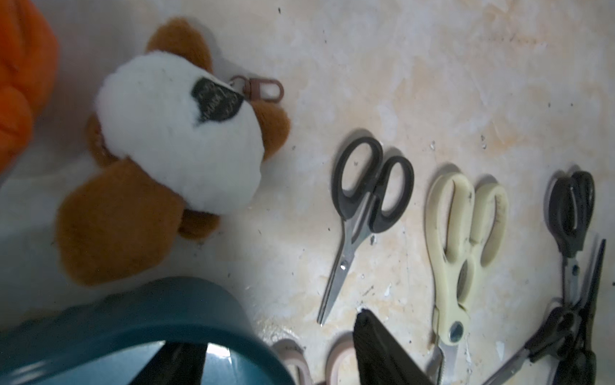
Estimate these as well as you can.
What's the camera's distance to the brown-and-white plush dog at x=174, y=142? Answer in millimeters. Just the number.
87
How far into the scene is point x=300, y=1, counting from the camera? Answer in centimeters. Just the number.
14.1
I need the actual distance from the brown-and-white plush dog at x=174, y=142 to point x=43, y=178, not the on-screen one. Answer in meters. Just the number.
0.072
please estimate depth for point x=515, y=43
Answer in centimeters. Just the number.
21.9
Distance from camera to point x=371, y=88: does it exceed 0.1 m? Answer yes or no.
Yes.
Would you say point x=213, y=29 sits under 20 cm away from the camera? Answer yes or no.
Yes.
